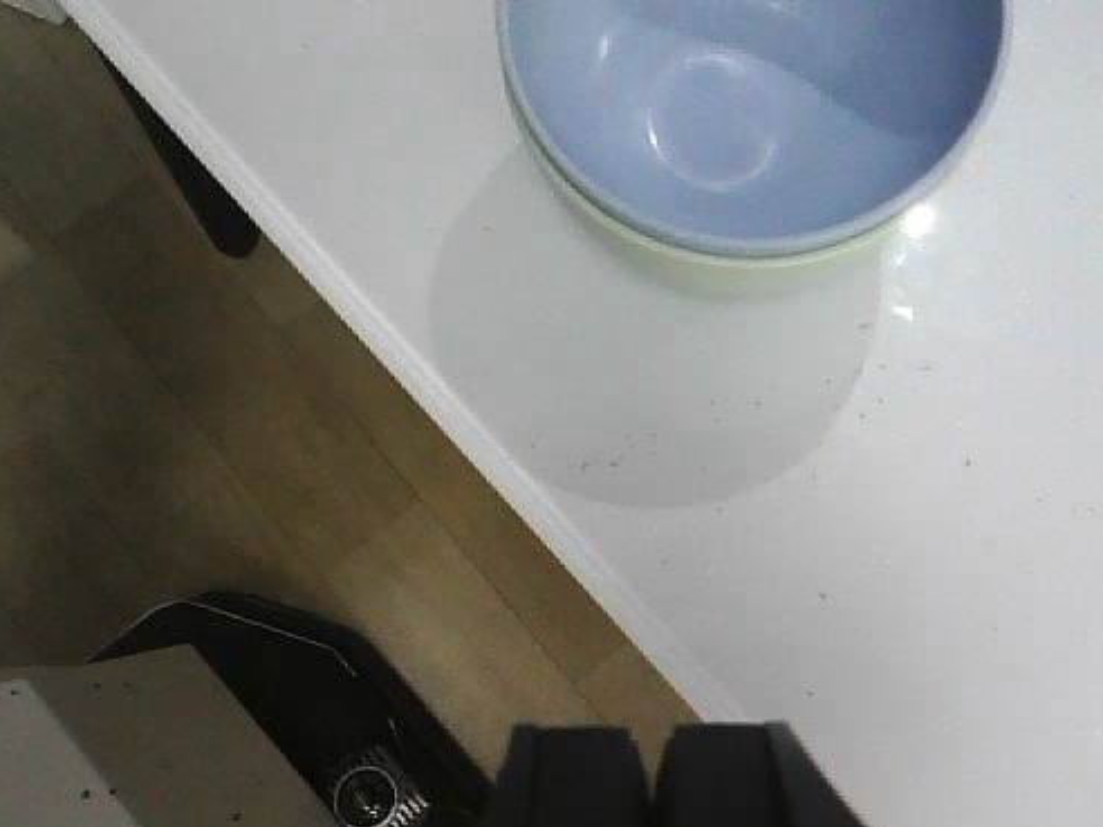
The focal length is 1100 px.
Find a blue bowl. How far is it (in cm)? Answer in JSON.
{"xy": [736, 128], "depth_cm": 35.2}
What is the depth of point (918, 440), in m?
0.344
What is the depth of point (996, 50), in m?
0.296
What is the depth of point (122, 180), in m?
1.250
